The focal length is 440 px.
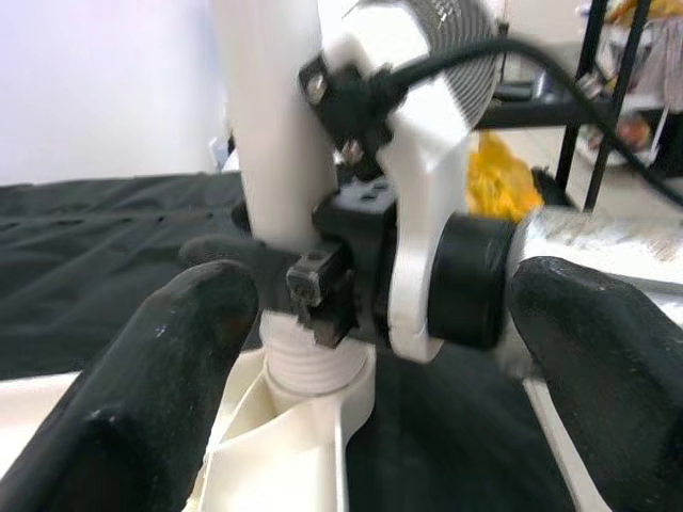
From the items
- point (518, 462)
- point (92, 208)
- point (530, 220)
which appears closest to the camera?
point (530, 220)

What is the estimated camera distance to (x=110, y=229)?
38.1cm

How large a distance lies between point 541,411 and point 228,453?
138 mm

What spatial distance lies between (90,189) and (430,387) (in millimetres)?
426

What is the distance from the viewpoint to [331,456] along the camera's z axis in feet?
0.565

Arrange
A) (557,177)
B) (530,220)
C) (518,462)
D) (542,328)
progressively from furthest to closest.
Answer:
(557,177) > (518,462) > (530,220) > (542,328)

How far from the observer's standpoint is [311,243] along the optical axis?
157 mm

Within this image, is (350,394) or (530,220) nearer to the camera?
(530,220)

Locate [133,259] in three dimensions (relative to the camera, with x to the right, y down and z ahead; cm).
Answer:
(-16.5, 0.3, 33.5)

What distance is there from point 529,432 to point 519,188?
0.786m

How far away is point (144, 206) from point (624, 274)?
1.334ft

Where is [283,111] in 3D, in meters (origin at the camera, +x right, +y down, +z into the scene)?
(-0.019, -0.045, 0.133)

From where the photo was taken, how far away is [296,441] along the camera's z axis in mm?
177

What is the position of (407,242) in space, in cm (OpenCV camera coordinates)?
(1.8, -0.4, 13.2)

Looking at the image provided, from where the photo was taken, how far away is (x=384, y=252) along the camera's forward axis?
0.138 metres

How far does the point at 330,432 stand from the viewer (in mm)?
177

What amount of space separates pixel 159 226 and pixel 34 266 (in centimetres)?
9.7

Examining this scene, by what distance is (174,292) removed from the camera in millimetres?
77

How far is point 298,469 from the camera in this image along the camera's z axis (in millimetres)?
170

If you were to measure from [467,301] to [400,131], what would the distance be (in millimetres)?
53

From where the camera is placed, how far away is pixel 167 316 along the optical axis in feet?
0.228

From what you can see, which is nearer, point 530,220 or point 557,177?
point 530,220
